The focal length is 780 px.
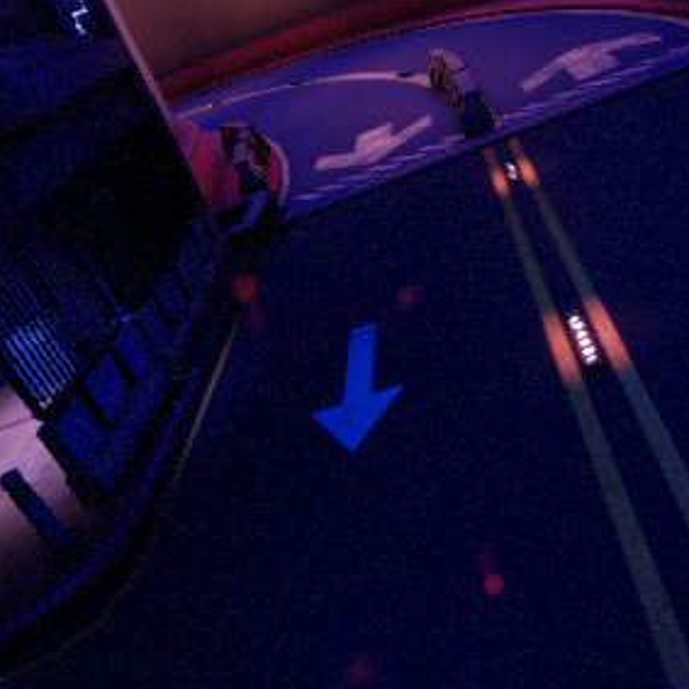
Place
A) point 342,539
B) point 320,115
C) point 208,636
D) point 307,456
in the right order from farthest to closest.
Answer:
point 320,115 > point 307,456 > point 342,539 > point 208,636

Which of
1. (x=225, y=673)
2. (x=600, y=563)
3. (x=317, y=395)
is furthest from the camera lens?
(x=317, y=395)

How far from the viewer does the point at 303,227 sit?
15772 millimetres

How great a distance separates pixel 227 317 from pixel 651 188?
21.4ft

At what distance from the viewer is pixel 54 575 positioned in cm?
773

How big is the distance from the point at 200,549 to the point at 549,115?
11.4 meters

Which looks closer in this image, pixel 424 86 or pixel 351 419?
pixel 351 419

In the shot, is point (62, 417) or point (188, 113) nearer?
point (62, 417)

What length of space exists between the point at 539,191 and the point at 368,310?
3542 millimetres

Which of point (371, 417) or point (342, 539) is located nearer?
point (342, 539)

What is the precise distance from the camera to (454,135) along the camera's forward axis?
1731 centimetres

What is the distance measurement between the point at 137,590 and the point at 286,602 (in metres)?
1.80

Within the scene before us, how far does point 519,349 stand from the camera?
329 inches

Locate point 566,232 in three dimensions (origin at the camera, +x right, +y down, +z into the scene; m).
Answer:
(2.97, -1.42, 10.56)

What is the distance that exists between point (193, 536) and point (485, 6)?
2867 cm

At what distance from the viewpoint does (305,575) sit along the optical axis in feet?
21.2

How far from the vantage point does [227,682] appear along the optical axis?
572 cm

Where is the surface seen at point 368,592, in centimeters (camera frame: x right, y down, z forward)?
(20, 199, 597)

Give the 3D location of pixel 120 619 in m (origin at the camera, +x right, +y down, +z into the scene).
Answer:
(-2.05, 2.55, 6.98)

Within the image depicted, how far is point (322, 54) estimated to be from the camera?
4073 cm

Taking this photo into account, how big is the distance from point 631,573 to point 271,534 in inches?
134

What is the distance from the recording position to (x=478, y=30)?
28110mm

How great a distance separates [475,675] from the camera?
4863 mm
